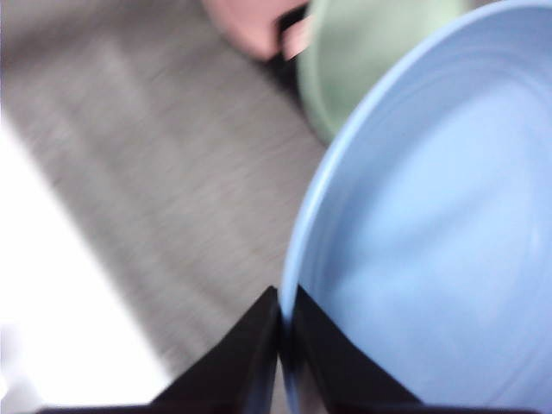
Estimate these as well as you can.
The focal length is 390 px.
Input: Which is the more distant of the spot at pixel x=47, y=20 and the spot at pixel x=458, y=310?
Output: the spot at pixel x=47, y=20
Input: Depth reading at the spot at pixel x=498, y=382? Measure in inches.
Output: 6.4in
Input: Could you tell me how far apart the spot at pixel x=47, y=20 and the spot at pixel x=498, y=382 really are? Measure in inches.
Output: 21.2in
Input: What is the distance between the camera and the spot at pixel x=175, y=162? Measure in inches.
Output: 15.4in
